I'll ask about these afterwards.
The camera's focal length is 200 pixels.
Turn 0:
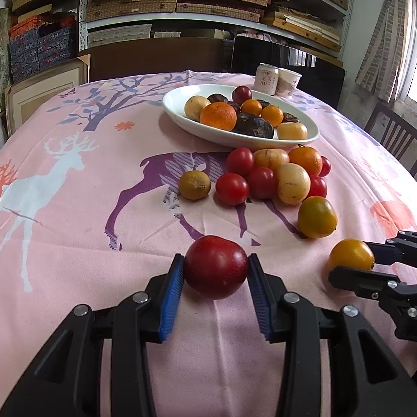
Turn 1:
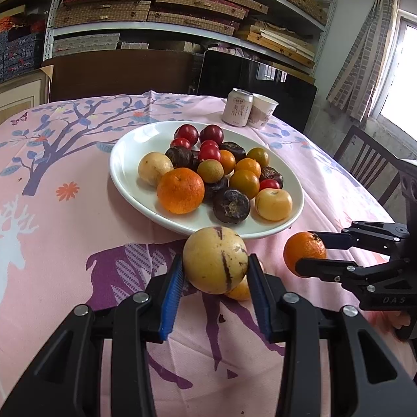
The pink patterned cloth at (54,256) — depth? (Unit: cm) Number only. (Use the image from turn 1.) 14
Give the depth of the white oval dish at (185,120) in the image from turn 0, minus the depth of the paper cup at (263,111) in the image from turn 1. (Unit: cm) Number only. -24
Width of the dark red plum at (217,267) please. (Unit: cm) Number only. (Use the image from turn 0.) 4
